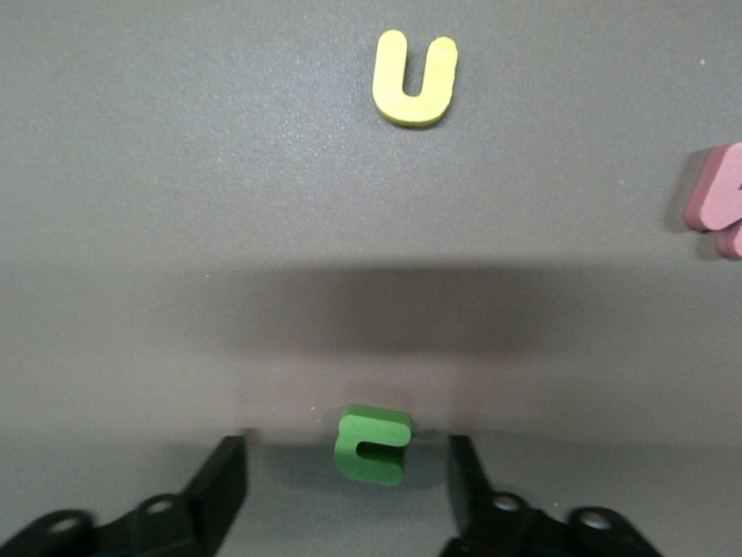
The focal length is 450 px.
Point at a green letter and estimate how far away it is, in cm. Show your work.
Position in the image: (373, 445)
Opposite edges: (365, 482), (378, 409)
Apparent size = √((378 − 365)² + (482 − 409)²) = 74 px
True size ≈ 2.5 cm
Distance from the camera = focal length × true size ÷ apparent size = 450 × 2.5 ÷ 74 = 15.2 cm
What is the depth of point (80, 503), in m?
0.17
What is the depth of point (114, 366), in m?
0.15
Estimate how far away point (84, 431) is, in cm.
16.0
